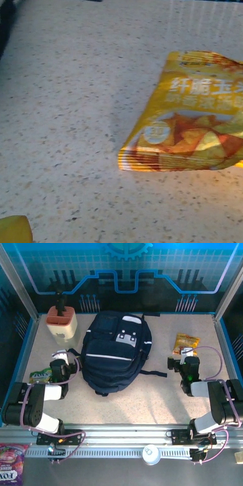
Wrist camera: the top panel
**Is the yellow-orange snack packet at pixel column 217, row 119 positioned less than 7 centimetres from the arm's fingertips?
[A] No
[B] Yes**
A

